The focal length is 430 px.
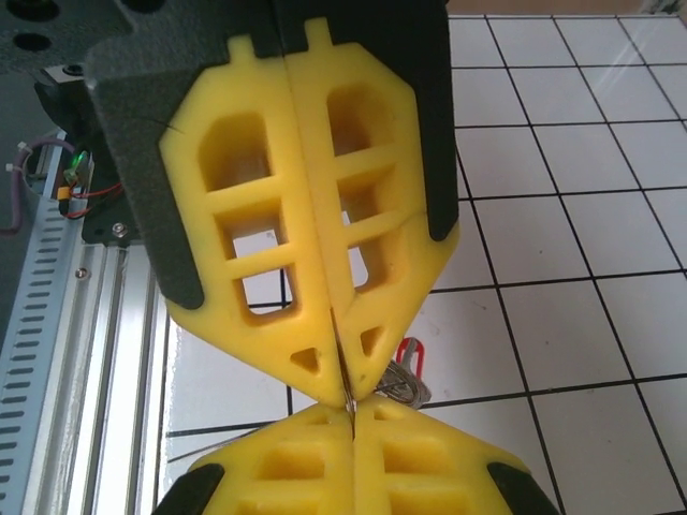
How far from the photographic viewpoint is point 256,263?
68 mm

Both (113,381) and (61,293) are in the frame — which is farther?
(61,293)

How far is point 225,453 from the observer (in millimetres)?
67

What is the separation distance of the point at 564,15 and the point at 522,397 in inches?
21.92

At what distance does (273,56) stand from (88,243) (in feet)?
1.29

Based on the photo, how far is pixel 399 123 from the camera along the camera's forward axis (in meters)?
0.07

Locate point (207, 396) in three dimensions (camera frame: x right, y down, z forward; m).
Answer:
(-0.109, 0.108, 0.339)

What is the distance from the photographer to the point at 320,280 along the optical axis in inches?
2.80

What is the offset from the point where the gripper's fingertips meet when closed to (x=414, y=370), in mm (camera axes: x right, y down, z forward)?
(59, 58, 265)

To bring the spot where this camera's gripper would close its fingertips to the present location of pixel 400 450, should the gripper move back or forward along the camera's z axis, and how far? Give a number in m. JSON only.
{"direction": "back", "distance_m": 0.022}

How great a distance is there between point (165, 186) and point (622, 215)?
0.51 metres

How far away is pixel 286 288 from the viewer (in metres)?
0.38

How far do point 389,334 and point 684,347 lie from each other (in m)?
0.44

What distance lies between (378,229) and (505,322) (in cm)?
35.0

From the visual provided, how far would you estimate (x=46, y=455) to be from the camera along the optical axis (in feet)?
1.02

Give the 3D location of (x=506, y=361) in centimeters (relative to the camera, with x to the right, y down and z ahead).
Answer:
(14.2, 8.7, 36.9)

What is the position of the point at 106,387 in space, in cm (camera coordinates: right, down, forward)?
(-18.9, 10.1, 33.6)

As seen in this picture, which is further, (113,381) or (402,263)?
(113,381)

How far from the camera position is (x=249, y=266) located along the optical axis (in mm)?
67

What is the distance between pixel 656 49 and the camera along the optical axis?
1.915 ft

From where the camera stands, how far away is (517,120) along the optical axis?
50.2 cm

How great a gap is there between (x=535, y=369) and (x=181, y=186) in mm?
376

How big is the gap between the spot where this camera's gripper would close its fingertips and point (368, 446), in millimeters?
26

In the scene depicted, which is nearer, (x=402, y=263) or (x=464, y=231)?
(x=402, y=263)

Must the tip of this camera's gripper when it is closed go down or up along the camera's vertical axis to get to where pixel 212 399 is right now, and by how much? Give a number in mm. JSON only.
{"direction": "down", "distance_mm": 76}

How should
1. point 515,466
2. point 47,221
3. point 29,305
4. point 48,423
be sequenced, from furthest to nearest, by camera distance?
point 47,221, point 29,305, point 48,423, point 515,466

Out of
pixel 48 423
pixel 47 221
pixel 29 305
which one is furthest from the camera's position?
pixel 47 221
